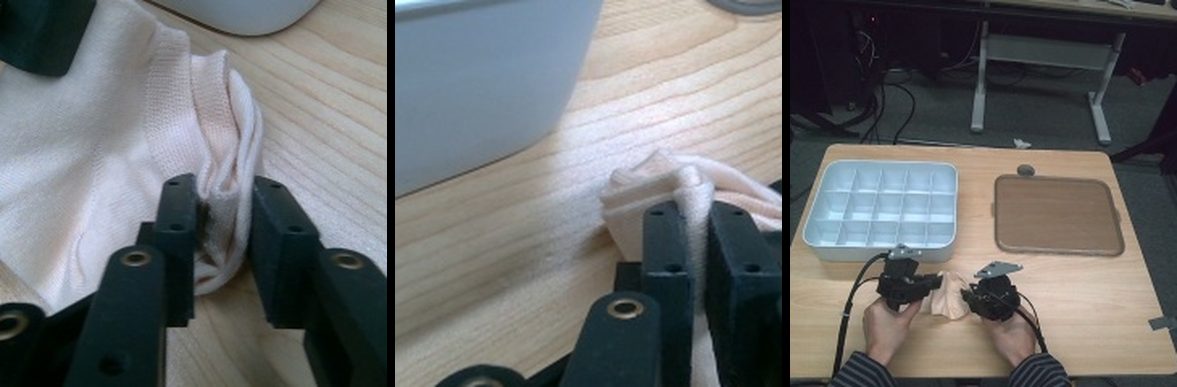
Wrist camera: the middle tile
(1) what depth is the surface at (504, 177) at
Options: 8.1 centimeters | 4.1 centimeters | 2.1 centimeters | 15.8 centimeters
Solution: 15.8 centimeters
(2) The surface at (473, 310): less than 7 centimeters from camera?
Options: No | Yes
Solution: No
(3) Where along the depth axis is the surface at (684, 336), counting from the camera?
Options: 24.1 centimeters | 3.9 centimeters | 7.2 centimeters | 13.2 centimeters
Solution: 7.2 centimeters
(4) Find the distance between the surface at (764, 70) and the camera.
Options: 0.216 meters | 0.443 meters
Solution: 0.216 meters
